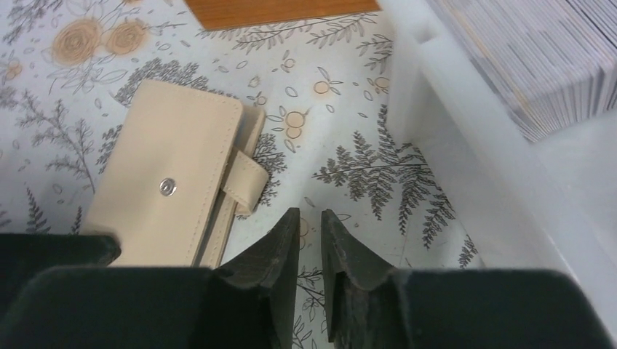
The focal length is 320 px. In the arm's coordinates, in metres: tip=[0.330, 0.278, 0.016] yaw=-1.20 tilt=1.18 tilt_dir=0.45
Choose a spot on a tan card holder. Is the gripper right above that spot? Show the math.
Tan card holder: pixel (182, 176)
Spot straight below the gripper: (313, 220)
Error right in the image ≈ -0.063 m
Error up in the image ≈ 0.021 m
Image right, in the arm's axes = (cos(yaw), sin(yaw)) = (cos(-1.20), sin(-1.20)) = (0.362, -0.932)
Image up, in the arm's axes = (-sin(yaw), cos(yaw)) = (0.932, 0.362)
Move = error right · image right + error up · image up = -0.063 · (0.362, -0.932) + 0.021 · (0.932, 0.362) = (-0.003, 0.066) m
Goal = tip + move = (0.330, 0.278) + (-0.003, 0.066) = (0.327, 0.344) m
Length of the move = √((-0.003)² + 0.066²) = 0.066 m
Lined up (within 0.02 m)? 0.066 ≥ 0.02, so no
